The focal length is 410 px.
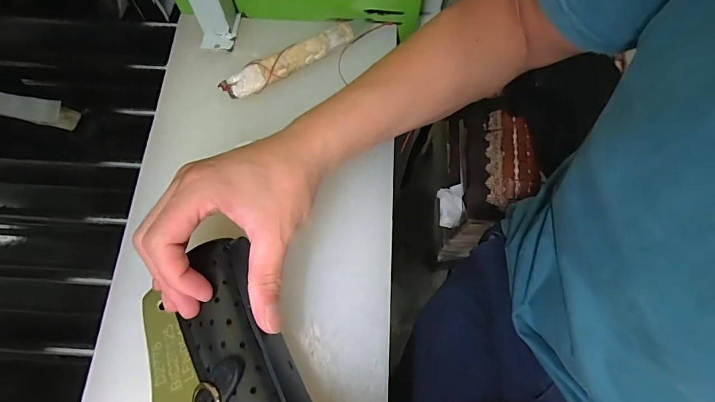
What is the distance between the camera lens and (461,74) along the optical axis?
1.122 feet

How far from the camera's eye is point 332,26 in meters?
0.423

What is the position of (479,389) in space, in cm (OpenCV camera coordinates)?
(13.5, 20.9, 45.0)

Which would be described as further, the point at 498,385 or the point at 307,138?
the point at 498,385

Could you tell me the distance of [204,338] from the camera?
276mm

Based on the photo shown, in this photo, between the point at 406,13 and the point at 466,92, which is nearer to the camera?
the point at 466,92

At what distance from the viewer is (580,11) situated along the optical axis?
0.880 ft

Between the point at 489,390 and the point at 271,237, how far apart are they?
0.321 m

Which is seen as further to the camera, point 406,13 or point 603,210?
point 406,13

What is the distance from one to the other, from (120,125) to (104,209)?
0.917ft

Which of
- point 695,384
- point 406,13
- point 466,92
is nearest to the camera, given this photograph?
point 695,384

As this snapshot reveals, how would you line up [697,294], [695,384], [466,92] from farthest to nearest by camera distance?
[466,92], [695,384], [697,294]

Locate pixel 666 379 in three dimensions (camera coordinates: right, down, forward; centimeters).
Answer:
(21.6, 12.5, 28.4)

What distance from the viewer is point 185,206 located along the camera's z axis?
0.255 m

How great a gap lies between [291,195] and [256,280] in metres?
0.063

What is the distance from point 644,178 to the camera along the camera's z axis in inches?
9.39

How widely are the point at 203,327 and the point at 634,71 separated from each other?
0.324 metres

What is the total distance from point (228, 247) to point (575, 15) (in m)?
0.294

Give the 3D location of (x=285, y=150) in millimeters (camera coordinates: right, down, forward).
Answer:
(-51, -36, 289)

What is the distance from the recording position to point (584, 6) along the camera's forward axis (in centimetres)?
26.4

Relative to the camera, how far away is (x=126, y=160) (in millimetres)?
450

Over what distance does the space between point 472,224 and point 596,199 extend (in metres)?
0.470

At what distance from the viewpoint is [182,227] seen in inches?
10.04
